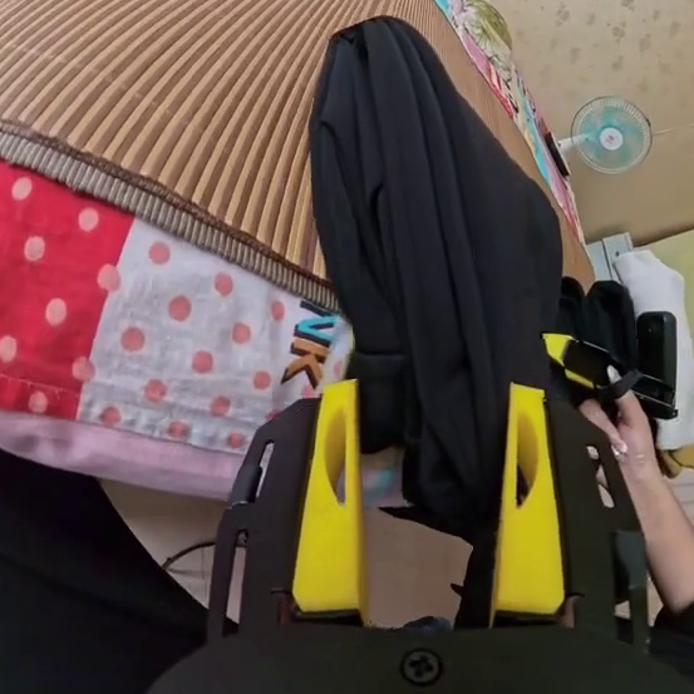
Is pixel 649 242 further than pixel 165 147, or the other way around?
pixel 649 242

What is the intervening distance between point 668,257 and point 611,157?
1205 mm

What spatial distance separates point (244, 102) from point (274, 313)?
0.407 ft

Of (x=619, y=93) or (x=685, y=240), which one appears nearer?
(x=619, y=93)

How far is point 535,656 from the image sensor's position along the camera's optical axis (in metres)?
0.036

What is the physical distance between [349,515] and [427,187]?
0.119 meters

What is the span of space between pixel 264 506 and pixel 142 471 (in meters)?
0.109

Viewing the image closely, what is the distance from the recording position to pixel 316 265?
18.9cm

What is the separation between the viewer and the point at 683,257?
1692 mm

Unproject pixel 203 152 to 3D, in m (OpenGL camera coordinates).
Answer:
(-0.072, 0.092, -0.154)

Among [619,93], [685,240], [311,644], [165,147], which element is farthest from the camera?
[685,240]

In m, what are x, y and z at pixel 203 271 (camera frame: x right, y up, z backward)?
(-0.062, 0.032, -0.149)

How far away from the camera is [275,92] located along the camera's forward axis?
0.643ft

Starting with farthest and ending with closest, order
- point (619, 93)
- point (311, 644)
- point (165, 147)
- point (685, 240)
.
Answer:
point (685, 240) → point (619, 93) → point (165, 147) → point (311, 644)

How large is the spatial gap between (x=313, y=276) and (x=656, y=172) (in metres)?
2.474

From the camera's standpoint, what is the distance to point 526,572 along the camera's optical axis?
0.055m

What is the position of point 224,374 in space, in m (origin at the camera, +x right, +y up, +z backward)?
(-0.056, -0.011, -0.160)

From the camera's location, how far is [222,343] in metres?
0.157

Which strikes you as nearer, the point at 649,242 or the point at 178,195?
the point at 178,195

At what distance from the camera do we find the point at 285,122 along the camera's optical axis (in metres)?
0.196

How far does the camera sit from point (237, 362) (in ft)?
0.534

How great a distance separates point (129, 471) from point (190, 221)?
11.4 cm

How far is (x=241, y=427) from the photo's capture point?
0.570 feet
